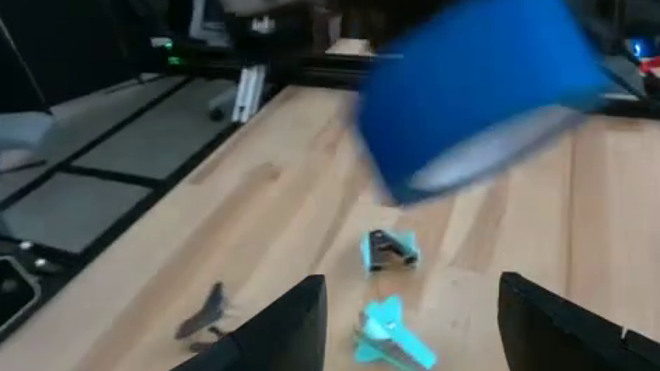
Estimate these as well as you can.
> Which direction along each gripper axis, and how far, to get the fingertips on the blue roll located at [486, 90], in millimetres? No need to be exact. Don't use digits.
thirteen millimetres right; forty-eight millimetres up; six millimetres forward
